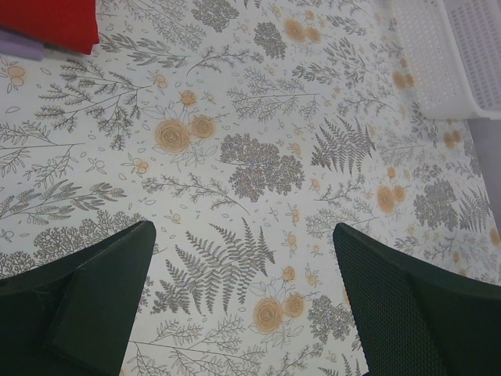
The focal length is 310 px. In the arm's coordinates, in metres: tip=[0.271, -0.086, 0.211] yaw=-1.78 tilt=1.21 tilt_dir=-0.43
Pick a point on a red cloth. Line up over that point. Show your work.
Red cloth: at (61, 23)
Where the gripper would land: (147, 252)
Gap right in the picture ≈ -0.106 m
Gap up in the picture ≈ 0.202 m
Picture right, in the arm's axes = (cos(yaw), sin(yaw)) = (cos(-1.78), sin(-1.78)) = (-0.208, -0.978)
Picture up, in the arm's axes = (-sin(yaw), cos(yaw)) = (0.978, -0.208)
Move = gap right × picture right + gap up × picture up = -0.106 × (-0.208, -0.978) + 0.202 × (0.978, -0.208) = (0.220, 0.062) m
New position = tip + move = (0.271, -0.086) + (0.220, 0.062) = (0.491, -0.024) m
Length of the move = √(0.220² + 0.062²) = 0.229 m
Already lined up (within 0.02 m)? 0.229 ≥ 0.02, so no
